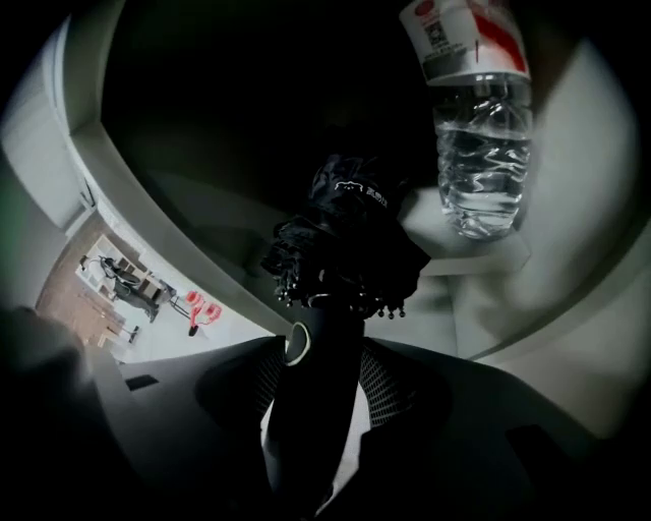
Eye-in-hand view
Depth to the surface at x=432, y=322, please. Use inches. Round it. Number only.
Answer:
10
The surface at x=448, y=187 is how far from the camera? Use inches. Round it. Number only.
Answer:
4
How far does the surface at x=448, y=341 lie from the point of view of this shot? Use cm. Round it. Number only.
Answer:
22
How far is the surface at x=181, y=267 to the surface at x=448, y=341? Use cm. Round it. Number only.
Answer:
39
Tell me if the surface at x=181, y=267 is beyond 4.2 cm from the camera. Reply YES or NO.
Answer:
YES
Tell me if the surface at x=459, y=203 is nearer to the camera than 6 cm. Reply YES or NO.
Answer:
NO
